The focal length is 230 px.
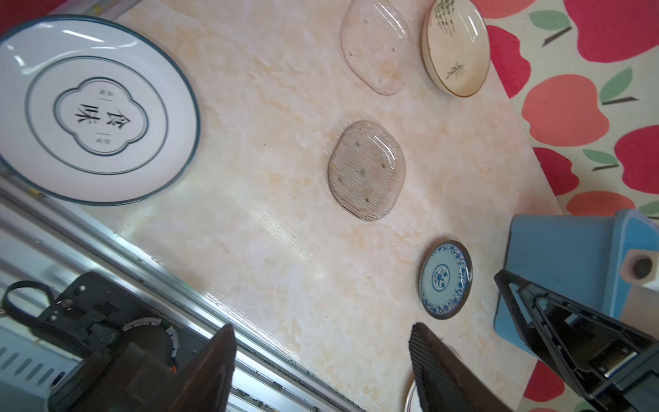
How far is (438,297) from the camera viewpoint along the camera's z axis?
47.2cm

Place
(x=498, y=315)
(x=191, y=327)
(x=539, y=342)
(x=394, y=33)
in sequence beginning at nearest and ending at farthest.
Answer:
(x=539, y=342)
(x=191, y=327)
(x=394, y=33)
(x=498, y=315)

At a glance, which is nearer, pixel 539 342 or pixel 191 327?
pixel 539 342

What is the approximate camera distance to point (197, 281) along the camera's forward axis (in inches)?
11.82

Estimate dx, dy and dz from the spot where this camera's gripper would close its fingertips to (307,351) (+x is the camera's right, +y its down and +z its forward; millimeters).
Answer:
(-27, 170, 271)

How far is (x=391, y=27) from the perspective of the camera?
0.407 meters

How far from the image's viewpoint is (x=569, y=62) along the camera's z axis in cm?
46.5

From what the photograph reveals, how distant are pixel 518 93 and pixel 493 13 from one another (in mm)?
186

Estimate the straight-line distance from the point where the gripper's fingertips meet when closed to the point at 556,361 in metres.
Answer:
0.237

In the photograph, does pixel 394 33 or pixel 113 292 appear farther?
pixel 394 33

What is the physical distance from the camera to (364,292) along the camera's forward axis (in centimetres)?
40.5

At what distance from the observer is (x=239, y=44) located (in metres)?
0.309

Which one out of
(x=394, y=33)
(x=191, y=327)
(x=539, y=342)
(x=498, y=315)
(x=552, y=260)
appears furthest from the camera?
(x=498, y=315)

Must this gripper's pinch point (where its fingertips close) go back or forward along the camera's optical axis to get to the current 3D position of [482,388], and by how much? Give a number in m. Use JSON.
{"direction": "back", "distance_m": 0.033}

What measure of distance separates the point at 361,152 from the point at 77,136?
358 mm

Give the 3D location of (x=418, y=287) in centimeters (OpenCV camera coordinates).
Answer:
(17.9, 15.2, 43.7)

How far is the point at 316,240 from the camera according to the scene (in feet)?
1.196

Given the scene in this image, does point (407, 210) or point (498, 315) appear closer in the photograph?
point (407, 210)

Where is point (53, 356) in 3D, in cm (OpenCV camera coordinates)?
(-28.2, 15.0, 23.8)

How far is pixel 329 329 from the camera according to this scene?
37.9cm

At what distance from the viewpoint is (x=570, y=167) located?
2.001 ft

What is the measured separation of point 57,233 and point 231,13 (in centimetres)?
31.6

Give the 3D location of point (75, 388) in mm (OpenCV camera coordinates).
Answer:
(-174, 122, 160)

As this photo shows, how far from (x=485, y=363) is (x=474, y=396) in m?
0.680

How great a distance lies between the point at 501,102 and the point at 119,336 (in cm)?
79.3

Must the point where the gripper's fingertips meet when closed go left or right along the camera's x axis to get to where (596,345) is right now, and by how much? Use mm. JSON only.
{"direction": "right", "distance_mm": 225}

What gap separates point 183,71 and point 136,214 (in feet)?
0.563
